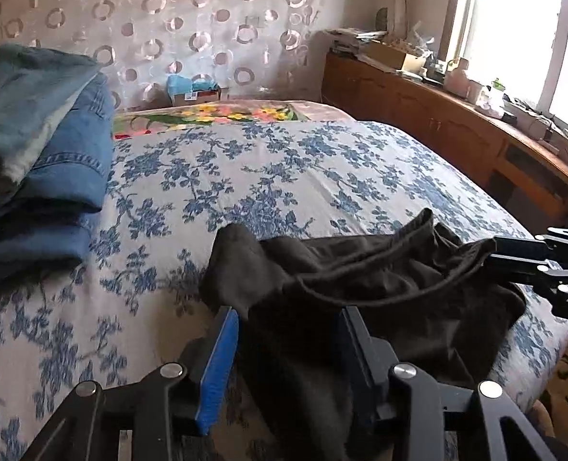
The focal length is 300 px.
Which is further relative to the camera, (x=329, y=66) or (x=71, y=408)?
(x=329, y=66)

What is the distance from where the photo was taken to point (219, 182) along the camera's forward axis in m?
0.299

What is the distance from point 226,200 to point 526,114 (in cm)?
166.7

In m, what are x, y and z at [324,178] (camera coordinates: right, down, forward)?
(0.045, -0.059, 0.330)

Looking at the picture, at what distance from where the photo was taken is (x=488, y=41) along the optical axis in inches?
48.99

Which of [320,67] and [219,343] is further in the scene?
[320,67]

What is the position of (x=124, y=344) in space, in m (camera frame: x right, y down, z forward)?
(-0.098, 0.068, 0.153)

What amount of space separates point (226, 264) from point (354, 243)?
0.304 ft

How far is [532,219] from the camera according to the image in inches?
44.27

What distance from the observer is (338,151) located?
0.392 metres

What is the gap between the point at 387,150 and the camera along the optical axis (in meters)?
0.422

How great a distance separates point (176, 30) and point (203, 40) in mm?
193

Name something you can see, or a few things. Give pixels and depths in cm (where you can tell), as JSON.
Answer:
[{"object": "bed", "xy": [248, 171], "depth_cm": 32.3}, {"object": "black pants", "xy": [368, 286]}, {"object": "cluttered wooden sideboard", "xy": [440, 123], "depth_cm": 132.2}]

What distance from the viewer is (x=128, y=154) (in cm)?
33.4

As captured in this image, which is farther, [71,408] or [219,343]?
[219,343]

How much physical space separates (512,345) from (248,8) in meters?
2.121

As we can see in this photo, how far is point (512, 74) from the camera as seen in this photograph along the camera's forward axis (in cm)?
119.0

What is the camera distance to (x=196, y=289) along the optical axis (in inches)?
7.63
